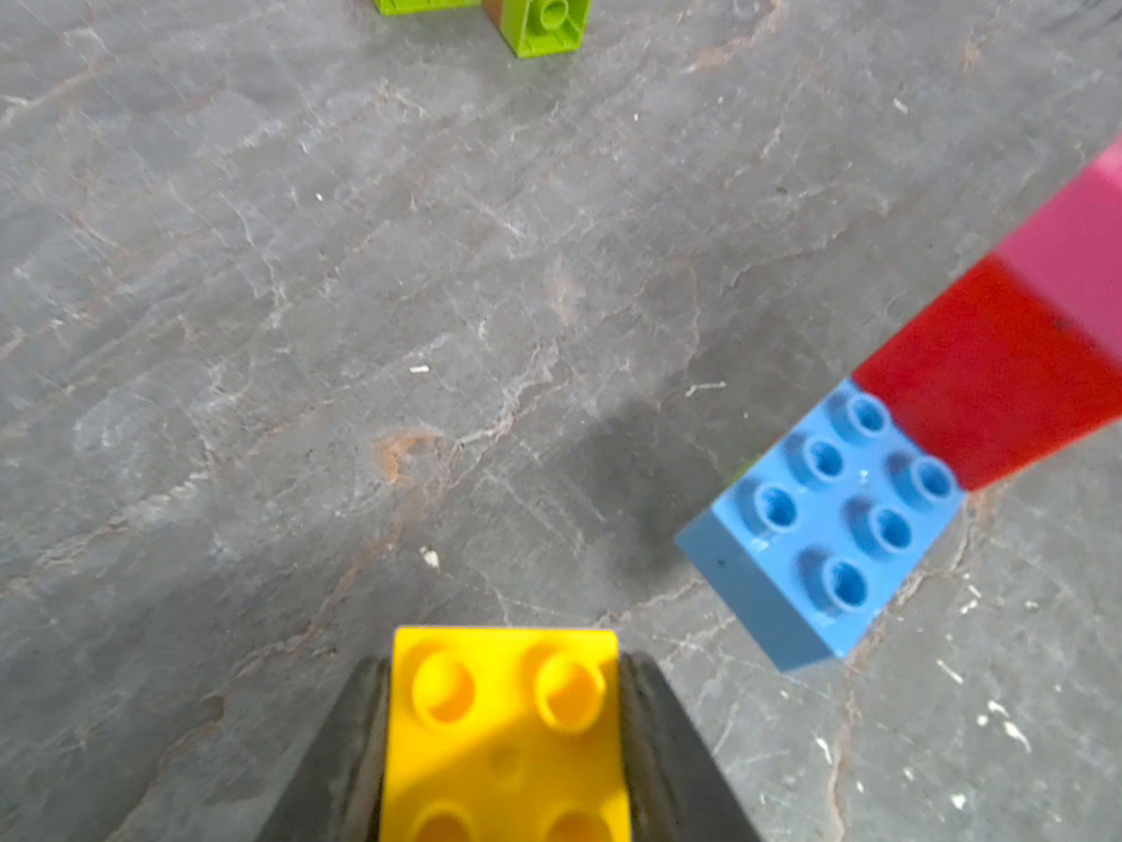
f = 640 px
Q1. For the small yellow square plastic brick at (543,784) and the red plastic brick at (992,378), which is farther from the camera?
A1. The red plastic brick

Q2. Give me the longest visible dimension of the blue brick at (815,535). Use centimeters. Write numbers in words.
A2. Five centimetres

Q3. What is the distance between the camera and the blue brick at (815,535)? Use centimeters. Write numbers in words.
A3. Twelve centimetres

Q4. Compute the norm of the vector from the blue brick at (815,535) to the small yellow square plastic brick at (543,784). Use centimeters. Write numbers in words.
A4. Eight centimetres

